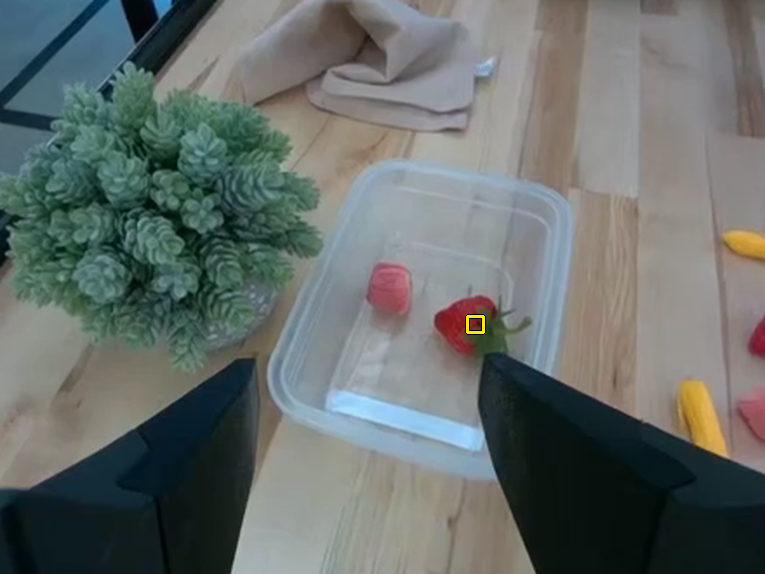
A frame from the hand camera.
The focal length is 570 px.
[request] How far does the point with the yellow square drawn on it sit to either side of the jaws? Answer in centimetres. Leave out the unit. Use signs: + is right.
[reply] +7.4
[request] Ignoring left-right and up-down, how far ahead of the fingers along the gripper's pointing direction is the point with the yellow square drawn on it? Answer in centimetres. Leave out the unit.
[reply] 17.4
